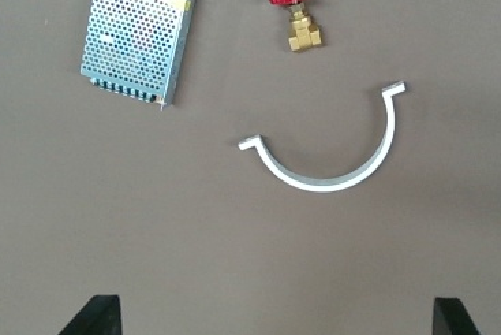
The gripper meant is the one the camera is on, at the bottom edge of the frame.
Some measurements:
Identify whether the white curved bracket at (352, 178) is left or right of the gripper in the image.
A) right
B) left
A

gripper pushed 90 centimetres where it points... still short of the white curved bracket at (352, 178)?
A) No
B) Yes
A

